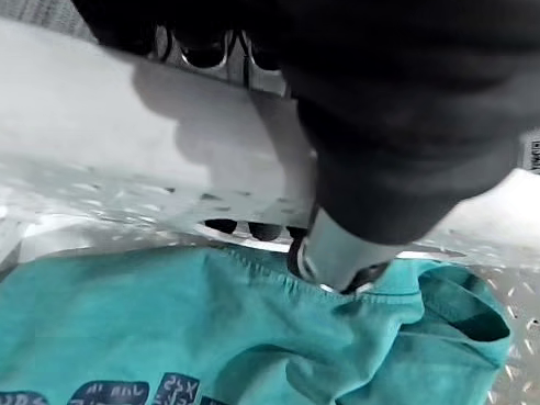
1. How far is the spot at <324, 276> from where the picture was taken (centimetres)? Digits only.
10.3
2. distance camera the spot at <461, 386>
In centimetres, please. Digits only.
18.2
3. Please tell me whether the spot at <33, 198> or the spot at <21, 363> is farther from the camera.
spot at <21, 363>
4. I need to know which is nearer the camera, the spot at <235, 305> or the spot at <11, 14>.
spot at <235, 305>
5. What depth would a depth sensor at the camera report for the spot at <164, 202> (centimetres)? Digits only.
9.2
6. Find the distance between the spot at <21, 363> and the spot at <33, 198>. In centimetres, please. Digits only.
9.2
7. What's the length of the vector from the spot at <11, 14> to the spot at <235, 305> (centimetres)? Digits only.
66.8
